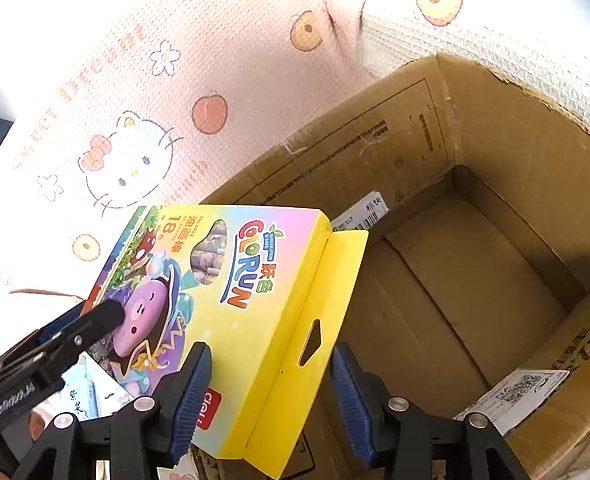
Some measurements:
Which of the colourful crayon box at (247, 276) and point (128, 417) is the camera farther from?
The colourful crayon box at (247, 276) is more distant.
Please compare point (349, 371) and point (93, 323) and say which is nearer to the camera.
point (349, 371)
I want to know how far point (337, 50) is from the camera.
It's 12.9 inches away.
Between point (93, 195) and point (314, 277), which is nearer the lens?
Point (314, 277) is the nearer one.
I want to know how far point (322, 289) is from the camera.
About 4.7 inches from the camera.
